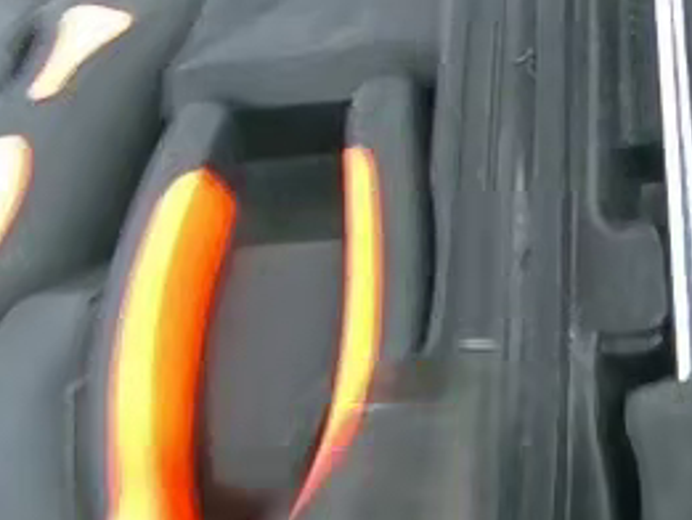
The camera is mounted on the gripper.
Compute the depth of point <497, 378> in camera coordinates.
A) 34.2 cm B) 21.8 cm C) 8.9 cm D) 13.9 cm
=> D
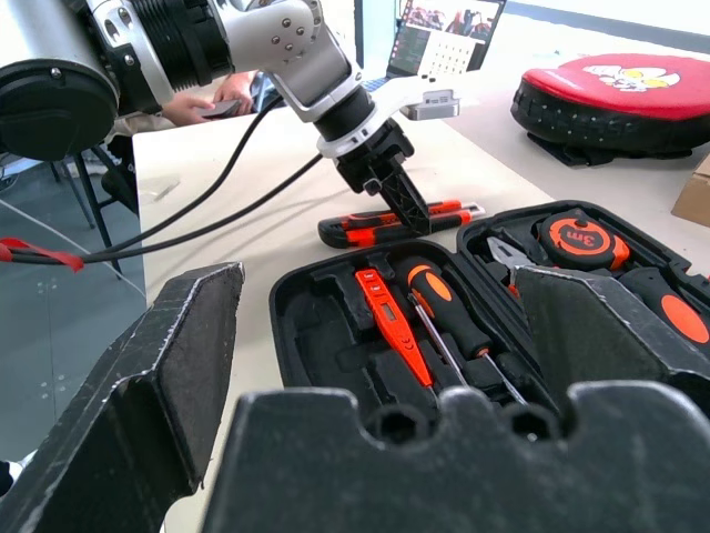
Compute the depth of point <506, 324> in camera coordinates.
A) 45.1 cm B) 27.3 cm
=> B
